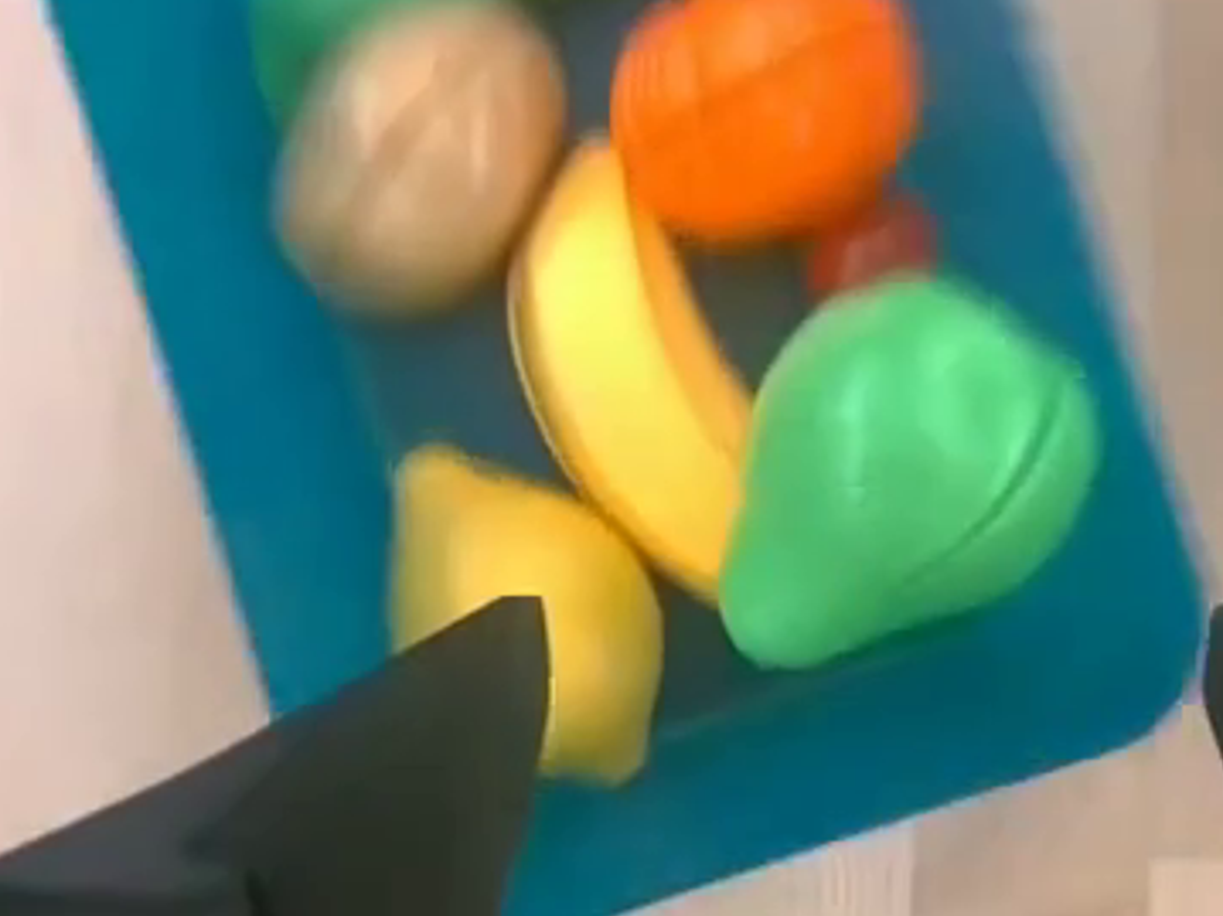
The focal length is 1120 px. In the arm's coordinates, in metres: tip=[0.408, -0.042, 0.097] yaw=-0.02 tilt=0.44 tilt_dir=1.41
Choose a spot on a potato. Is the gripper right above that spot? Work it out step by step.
Potato: at (420, 148)
Where the gripper would land: (812, 646)
Gap right in the picture ≈ -0.062 m
Gap up in the picture ≈ 0.078 m
Picture right, in the arm's axes = (cos(yaw), sin(yaw)) = (cos(-0.02), sin(-0.02)) = (1.000, -0.020)
Picture up, in the arm's axes = (-sin(yaw), cos(yaw)) = (0.020, 1.000)
Move = gap right · picture right + gap up · picture up = -0.062 · (1.000, -0.020) + 0.078 · (0.020, 1.000) = (-0.060, 0.079) m
Target = tip + move = (0.408, -0.042) + (-0.060, 0.079) = (0.348, 0.037) m
Distance to move = √((-0.060)² + 0.079²) = 0.099 m
Lined up (within 0.02 m)? 0.099 ≥ 0.02, so no
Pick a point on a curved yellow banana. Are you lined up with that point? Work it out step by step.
Curved yellow banana: at (642, 400)
Where the gripper would land: (812, 646)
Gap right in the picture ≈ -0.027 m
Gap up in the picture ≈ 0.039 m
Picture right, in the arm's axes = (cos(yaw), sin(yaw)) = (cos(-0.02), sin(-0.02)) = (1.000, -0.020)
Picture up, in the arm's axes = (-sin(yaw), cos(yaw)) = (0.020, 1.000)
Move = gap right · picture right + gap up · picture up = -0.027 · (1.000, -0.020) + 0.039 · (0.020, 1.000) = (-0.026, 0.040) m
Target = tip + move = (0.408, -0.042) + (-0.026, 0.040) = (0.382, -0.002) m
Distance to move = √((-0.026)² + 0.040²) = 0.048 m
Lined up (within 0.02 m)? 0.048 ≥ 0.02, so no
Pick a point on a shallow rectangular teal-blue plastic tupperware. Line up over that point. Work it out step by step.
Shallow rectangular teal-blue plastic tupperware: at (798, 757)
Where the gripper would land: (812, 646)
Gap right in the picture ≈ 0.000 m
Gap up in the picture ≈ -0.021 m
Picture right, in the arm's axes = (cos(yaw), sin(yaw)) = (cos(-0.02), sin(-0.02)) = (1.000, -0.020)
Picture up, in the arm's axes = (-sin(yaw), cos(yaw)) = (0.020, 1.000)
Move = gap right · picture right + gap up · picture up = 0.000 · (1.000, -0.020) + (-0.021) · (0.020, 1.000) = (0.000, -0.021) m
Target = tip + move = (0.408, -0.042) + (0.000, -0.021) = (0.408, -0.063) m
Distance to move = √(0.000² + (-0.021)²) = 0.021 m
Already lined up (within 0.02 m)? 0.021 ≥ 0.02, so no
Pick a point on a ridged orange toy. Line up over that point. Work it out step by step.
Ridged orange toy: at (768, 76)
Where the gripper would land: (812, 646)
Gap right in the picture ≈ -0.007 m
Gap up in the picture ≈ 0.088 m
Picture right, in the arm's axes = (cos(yaw), sin(yaw)) = (cos(-0.02), sin(-0.02)) = (1.000, -0.020)
Picture up, in the arm's axes = (-sin(yaw), cos(yaw)) = (0.020, 1.000)
Move = gap right · picture right + gap up · picture up = -0.007 · (1.000, -0.020) + 0.088 · (0.020, 1.000) = (-0.005, 0.088) m
Target = tip + move = (0.408, -0.042) + (-0.005, 0.088) = (0.403, 0.046) m
Distance to move = √((-0.005)² + 0.088²) = 0.088 m
Already lined up (within 0.02 m)? 0.088 ≥ 0.02, so no
